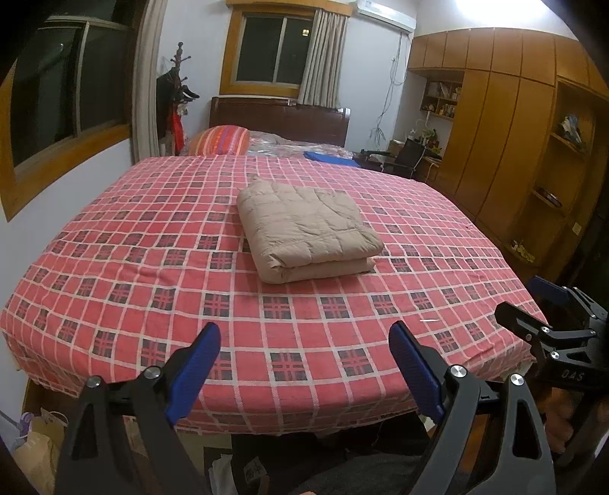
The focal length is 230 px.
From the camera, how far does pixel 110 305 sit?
0.273m

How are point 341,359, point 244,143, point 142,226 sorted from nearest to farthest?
1. point 341,359
2. point 142,226
3. point 244,143

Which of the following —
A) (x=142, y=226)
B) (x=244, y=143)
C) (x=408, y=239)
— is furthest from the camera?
(x=244, y=143)

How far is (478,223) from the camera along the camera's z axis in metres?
1.521

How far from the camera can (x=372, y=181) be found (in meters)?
0.893

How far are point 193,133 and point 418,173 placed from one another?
2.822 meters

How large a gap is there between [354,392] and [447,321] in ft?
0.754

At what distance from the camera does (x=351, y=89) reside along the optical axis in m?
2.348

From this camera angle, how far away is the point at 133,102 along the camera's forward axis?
1230 millimetres

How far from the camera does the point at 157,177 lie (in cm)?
67.1

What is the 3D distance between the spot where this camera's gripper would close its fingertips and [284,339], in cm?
17.8

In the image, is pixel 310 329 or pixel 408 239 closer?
pixel 310 329

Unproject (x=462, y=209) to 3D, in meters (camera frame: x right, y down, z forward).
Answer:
(1.407, -0.457, 1.700)

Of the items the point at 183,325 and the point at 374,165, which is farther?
the point at 374,165

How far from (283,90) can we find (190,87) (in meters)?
1.206

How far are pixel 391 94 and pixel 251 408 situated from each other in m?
3.491

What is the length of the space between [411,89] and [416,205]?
2.893 m

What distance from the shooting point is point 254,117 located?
95.20 inches

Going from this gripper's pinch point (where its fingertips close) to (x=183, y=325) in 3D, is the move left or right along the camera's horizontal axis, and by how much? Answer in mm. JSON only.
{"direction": "left", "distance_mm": 166}

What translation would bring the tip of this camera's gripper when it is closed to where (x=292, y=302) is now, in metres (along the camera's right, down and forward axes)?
(-0.017, 0.027, 0.214)

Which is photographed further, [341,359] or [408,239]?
[408,239]

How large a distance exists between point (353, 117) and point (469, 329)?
3039 millimetres

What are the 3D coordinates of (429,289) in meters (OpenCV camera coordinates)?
(0.246, 0.056, 0.411)

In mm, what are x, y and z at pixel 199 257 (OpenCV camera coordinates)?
(-190, -7, 391)

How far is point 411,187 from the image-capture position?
0.939 metres

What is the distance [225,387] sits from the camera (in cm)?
22.6

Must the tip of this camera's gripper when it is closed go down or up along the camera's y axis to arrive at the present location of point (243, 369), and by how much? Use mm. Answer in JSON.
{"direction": "down", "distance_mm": 93}
